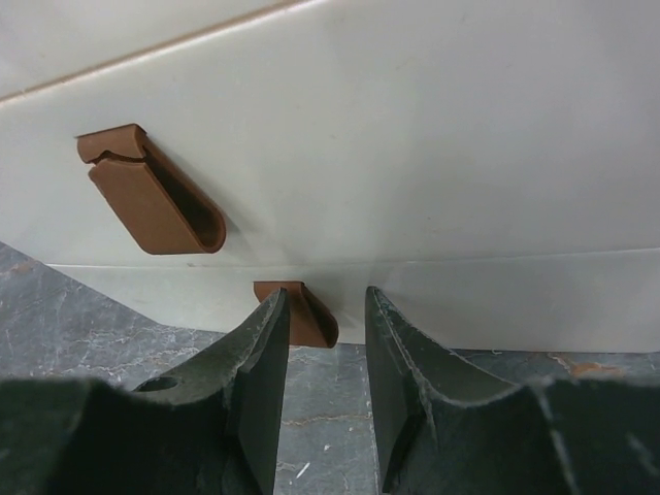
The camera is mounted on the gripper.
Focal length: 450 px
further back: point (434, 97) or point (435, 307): Point (435, 307)
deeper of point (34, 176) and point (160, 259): Point (160, 259)
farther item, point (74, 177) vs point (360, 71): Point (74, 177)
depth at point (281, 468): 7.3 inches
